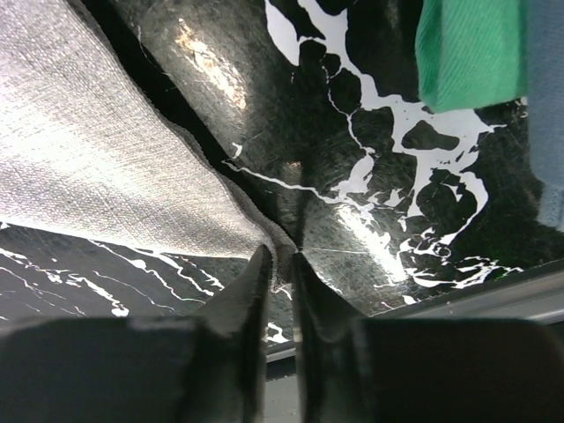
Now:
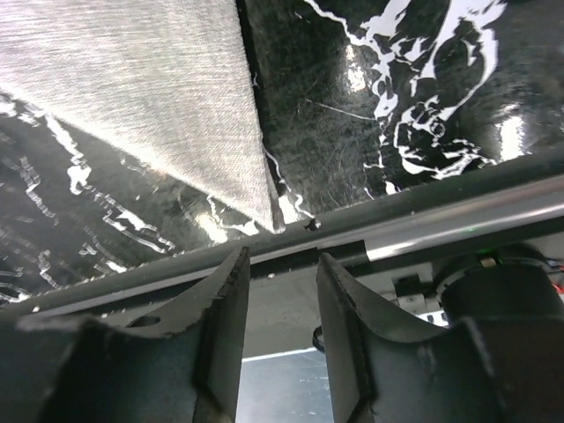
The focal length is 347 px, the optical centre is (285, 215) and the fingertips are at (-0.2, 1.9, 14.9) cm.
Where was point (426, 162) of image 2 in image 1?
[440, 277]
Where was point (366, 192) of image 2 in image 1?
[384, 305]
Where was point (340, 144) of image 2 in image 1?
[344, 273]
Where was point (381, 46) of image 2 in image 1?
[357, 200]
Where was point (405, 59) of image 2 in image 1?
[386, 206]
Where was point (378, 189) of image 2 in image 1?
[397, 302]
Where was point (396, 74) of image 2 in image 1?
[380, 218]
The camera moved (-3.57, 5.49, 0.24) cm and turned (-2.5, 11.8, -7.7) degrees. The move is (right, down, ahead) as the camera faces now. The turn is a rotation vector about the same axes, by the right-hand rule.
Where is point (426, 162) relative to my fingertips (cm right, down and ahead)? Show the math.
Same point in image 1: (440, 277)
Lens distortion: small
With the camera's turn undone = (440, 277) rotated by (2.5, -11.8, 7.7) degrees = (352, 272)
Parallax in y = 272 - 162 = 110 px
Pixels from centre = 272 - 215 = 57 px
Depth = (focal length · move down - pixels from centre · move ahead) / parallax = (347 · 5.49 - 57 · 0.24) / 110 = (1905.03 - 13.68) / 110 = 1891.35 / 110 = 17.2 cm
Right of the camera = (x - centre x) · depth / focal length = (426 - 285) · 17.2 / 347 = 7.0 cm
Down from the camera = (y - centre y) · depth / focal length = (162 - 215) · 17.2 / 347 = -2.6 cm
From the fingertips = (right, down, depth) - fingertips = (7.0, -2.6, 17.2) - (-0.2, 1.9, 14.9) = (7.2, -4.5, 2.3) cm
Between the fingers? no
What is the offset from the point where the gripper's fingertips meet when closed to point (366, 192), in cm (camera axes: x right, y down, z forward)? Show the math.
Same point in image 1: (384, 305)
Lens distortion: small
With the camera's turn undone = (384, 305) rotated by (2.5, -11.8, 7.7) degrees = (298, 294)
Parallax in y = 294 - 192 = 102 px
Pixels from centre = 294 - 215 = 79 px
Depth = (focal length · move down - pixels from centre · move ahead) / parallax = (347 · 5.49 - 79 · 0.24) / 102 = (1905.03 - 18.96) / 102 = 1886.07 / 102 = 18.5 cm
Right of the camera = (x - centre x) · depth / focal length = (366 - 285) · 18.5 / 347 = 4.3 cm
Down from the camera = (y - centre y) · depth / focal length = (192 - 215) · 18.5 / 347 = -1.2 cm
From the fingertips = (right, down, depth) - fingertips = (4.3, -1.2, 18.5) - (-0.2, 1.9, 14.9) = (4.5, -3.1, 3.6) cm
Between the fingers? no
